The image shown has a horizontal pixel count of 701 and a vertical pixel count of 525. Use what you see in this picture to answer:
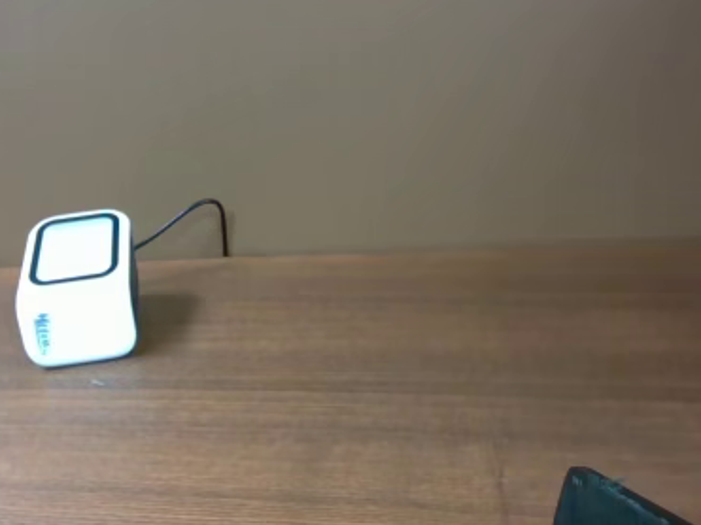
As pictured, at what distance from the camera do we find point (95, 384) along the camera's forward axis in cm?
43.7

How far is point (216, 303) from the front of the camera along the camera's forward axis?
0.549m

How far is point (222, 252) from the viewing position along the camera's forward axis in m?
0.635

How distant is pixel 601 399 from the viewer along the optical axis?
16.27 inches

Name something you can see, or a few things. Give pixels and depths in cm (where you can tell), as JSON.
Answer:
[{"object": "scanner", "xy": [80, 287], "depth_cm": 44.9}, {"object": "thin black cable", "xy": [223, 227]}]

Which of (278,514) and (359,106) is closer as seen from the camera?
(278,514)

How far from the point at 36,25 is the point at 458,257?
0.454 metres

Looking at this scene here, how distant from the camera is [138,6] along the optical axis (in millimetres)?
530

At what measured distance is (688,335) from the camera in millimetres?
480

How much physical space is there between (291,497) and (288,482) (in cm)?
1.2

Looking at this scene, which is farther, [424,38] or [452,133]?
[452,133]

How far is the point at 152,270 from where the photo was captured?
0.614 meters

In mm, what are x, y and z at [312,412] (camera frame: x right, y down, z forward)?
(-26, 100, 406)

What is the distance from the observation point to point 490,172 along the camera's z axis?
60.2 centimetres

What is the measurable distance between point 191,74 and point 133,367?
276 mm

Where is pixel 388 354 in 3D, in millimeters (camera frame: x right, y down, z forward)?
(26, 68, 465)

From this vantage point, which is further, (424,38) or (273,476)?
(424,38)

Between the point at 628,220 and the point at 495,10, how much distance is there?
23.7cm
